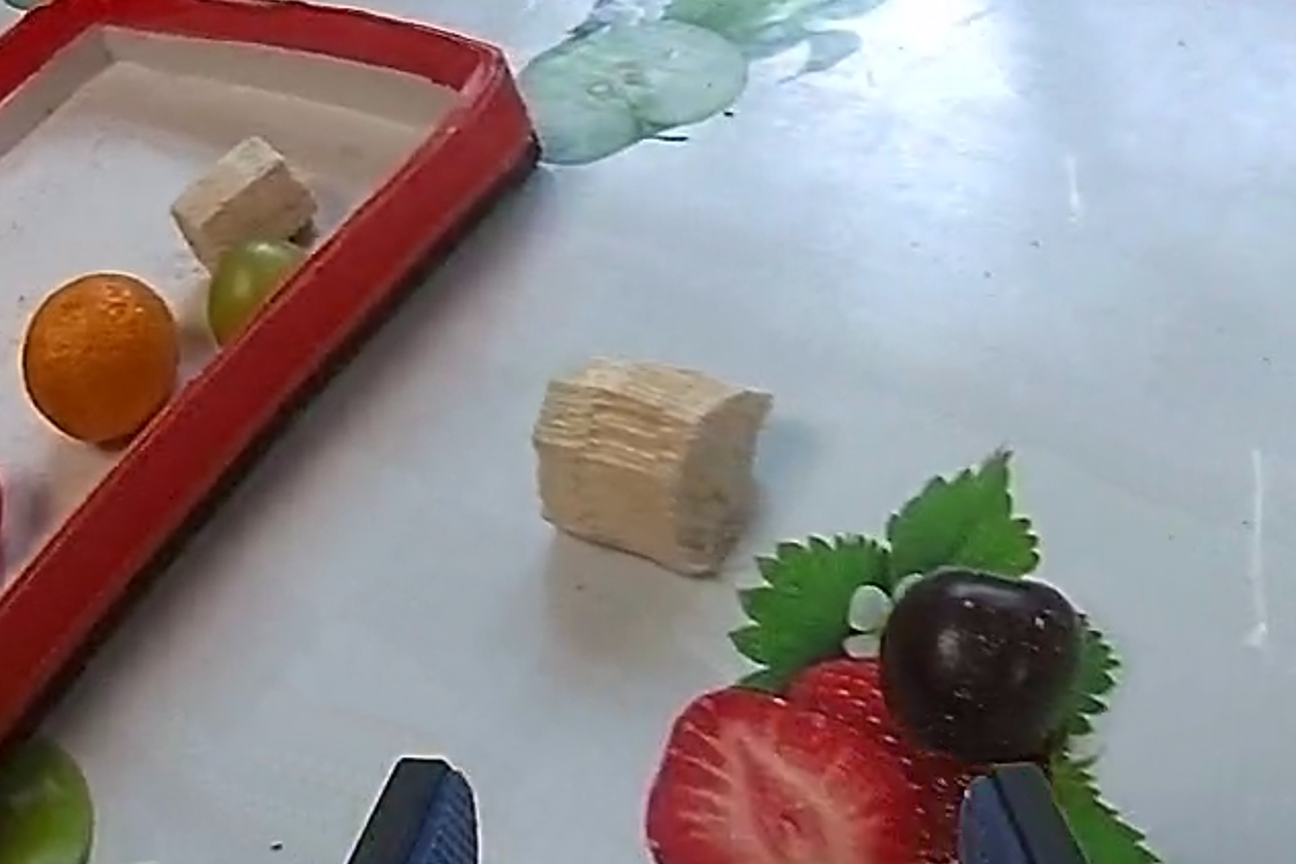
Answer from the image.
Locate the pale wood chunk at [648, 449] in 3D relative to the camera. Output x, y, z in m, where the axes are x right, y down, z forward. Answer: -0.009, -0.003, 0.188
